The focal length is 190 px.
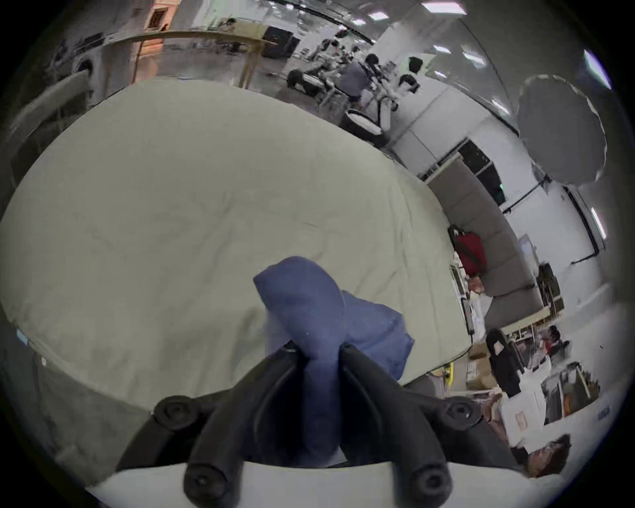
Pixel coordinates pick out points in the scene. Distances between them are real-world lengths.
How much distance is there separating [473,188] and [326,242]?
114.9 centimetres

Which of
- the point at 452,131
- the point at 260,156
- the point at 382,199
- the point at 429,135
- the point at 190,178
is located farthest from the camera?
the point at 429,135

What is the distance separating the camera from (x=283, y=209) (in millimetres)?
375

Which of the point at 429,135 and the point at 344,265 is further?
the point at 429,135

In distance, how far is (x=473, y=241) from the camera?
78.1cm

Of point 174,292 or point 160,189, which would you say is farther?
point 160,189

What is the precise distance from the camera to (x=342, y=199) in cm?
50.0

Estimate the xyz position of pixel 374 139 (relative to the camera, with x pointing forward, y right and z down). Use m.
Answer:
(2.131, 0.755, -1.538)

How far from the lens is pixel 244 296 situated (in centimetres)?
25.5

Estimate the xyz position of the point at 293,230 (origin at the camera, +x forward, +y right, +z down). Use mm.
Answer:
(362, -47, -48)

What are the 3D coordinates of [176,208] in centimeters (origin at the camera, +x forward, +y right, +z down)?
(25.9, -24.2, -7.9)

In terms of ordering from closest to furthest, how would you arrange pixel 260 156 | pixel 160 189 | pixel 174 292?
pixel 174 292, pixel 160 189, pixel 260 156

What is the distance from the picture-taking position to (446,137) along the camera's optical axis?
6.631 ft

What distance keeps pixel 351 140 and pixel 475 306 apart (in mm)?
1041

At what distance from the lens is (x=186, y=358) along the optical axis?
0.17m

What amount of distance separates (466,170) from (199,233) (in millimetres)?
1462

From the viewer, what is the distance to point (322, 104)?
247.1 cm

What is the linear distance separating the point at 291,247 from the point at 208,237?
14.7 centimetres

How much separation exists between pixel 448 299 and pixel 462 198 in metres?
0.79

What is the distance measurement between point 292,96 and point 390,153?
194.8 centimetres

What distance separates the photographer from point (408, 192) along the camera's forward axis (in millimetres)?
861

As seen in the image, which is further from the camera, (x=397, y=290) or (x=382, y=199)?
(x=382, y=199)

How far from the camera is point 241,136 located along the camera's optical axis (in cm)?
43.9
